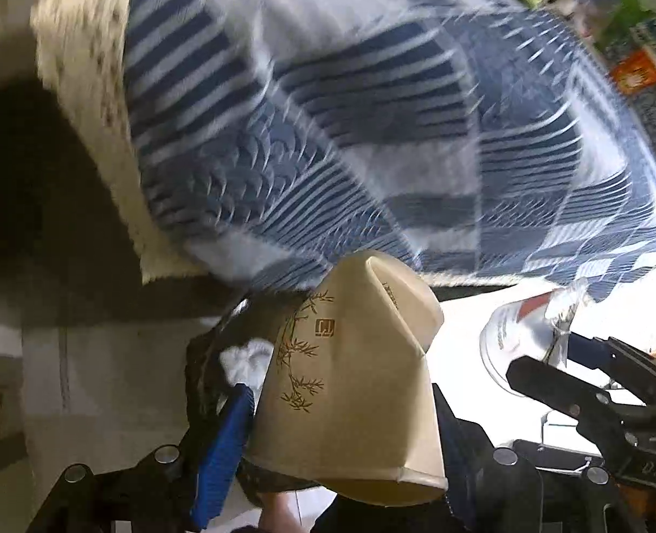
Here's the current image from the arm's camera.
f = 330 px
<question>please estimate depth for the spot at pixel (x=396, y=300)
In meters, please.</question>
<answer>About 0.106 meters.</answer>
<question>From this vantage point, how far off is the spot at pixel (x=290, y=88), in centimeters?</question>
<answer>I'd estimate 11.5 centimeters.</answer>
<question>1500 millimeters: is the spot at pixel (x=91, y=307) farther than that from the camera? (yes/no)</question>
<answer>No</answer>
